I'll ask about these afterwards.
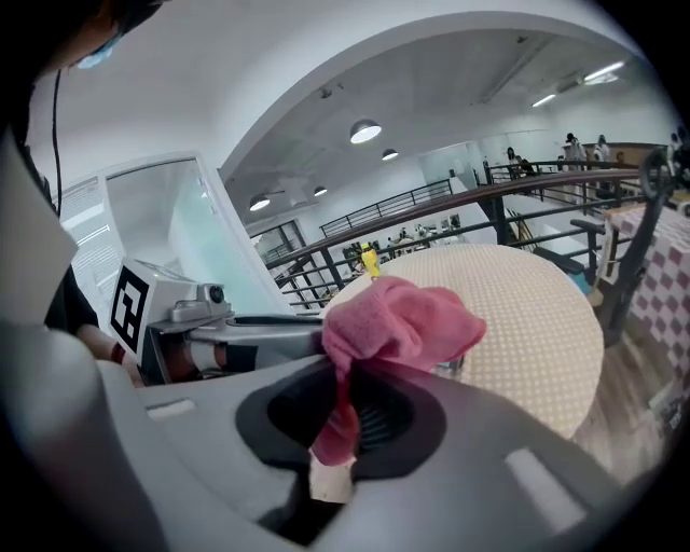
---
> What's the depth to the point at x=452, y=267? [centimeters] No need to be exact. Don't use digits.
sixty-five centimetres
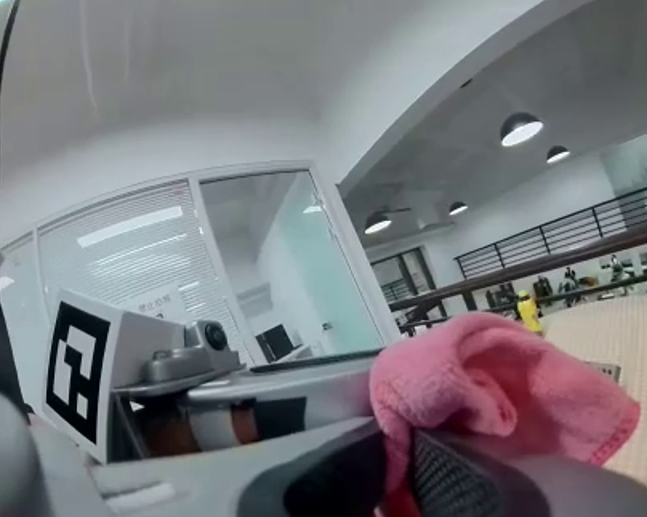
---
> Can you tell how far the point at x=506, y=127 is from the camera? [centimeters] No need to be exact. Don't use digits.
two hundred nine centimetres
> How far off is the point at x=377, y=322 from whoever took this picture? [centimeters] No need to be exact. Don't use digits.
one hundred ninety-five centimetres
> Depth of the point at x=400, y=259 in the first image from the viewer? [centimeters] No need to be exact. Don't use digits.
ninety-five centimetres
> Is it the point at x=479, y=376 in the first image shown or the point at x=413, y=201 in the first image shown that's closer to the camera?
the point at x=479, y=376 in the first image shown
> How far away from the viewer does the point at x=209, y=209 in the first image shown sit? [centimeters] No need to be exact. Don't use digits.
one hundred thirty centimetres
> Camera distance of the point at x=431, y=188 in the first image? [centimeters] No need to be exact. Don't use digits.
five hundred seventy-two centimetres
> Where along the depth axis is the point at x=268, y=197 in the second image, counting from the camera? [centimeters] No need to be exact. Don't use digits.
two hundred seven centimetres
